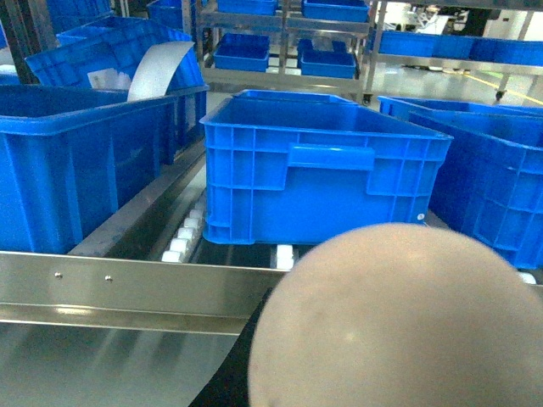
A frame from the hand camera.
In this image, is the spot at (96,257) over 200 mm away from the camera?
yes

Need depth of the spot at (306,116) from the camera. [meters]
0.837

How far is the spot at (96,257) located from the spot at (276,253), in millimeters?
222

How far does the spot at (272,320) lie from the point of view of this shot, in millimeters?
84

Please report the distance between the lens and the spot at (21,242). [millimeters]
397

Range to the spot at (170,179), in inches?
26.6

